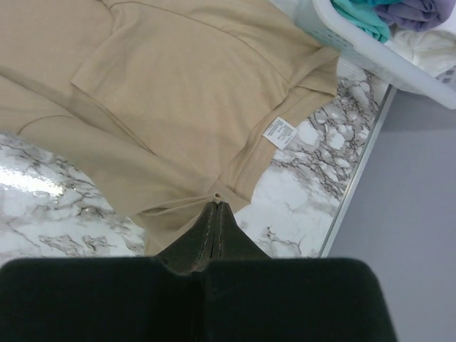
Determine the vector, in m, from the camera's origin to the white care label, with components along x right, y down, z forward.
[0.061, -0.048, 0.333]
